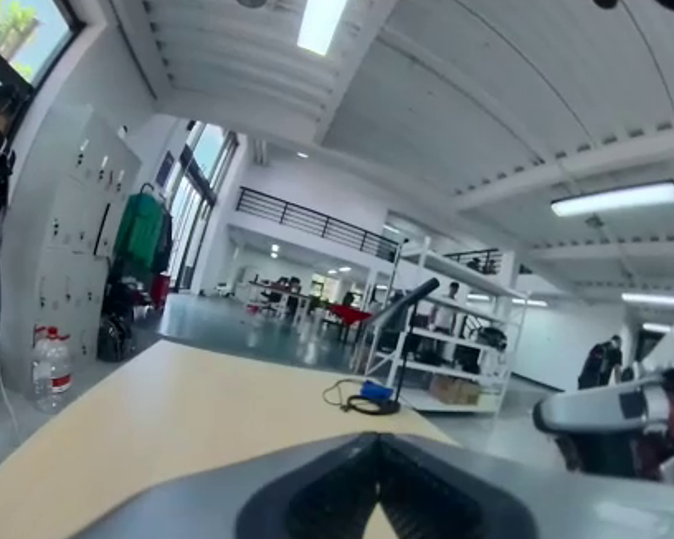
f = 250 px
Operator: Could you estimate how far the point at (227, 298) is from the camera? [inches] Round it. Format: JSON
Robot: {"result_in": 223}
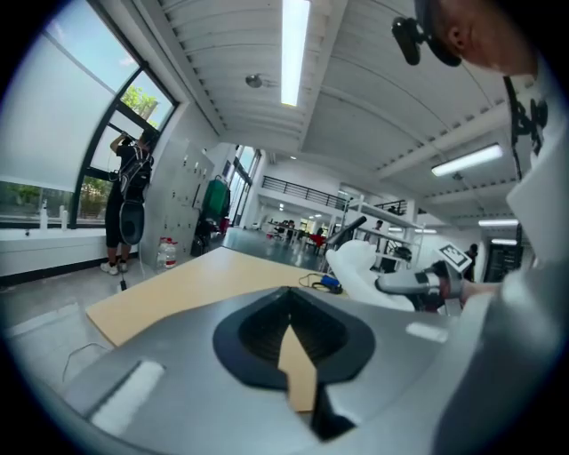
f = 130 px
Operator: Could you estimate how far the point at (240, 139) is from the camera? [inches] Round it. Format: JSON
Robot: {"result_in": 100}
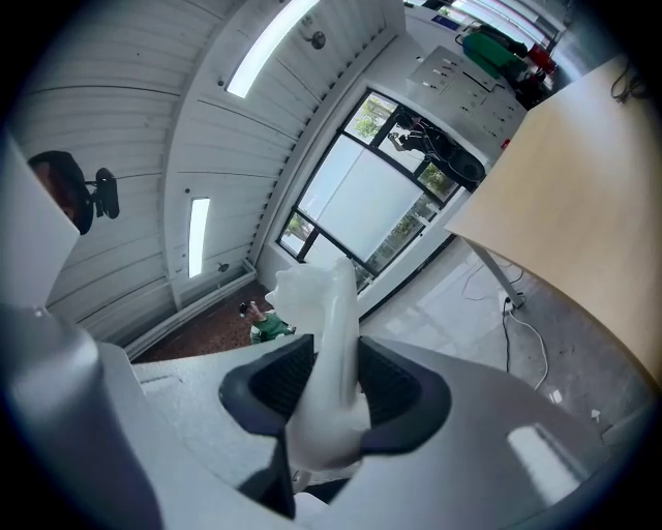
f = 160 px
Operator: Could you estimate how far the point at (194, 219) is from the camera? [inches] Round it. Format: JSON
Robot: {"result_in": 48}
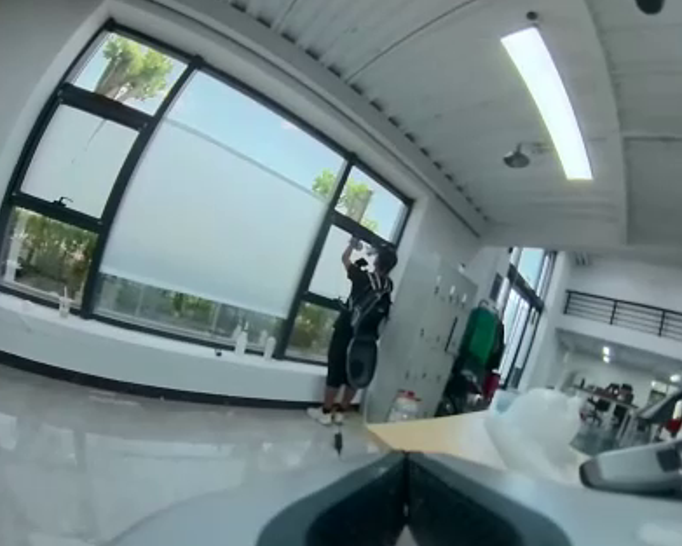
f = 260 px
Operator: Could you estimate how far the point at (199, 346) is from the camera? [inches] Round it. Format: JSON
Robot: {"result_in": 78}
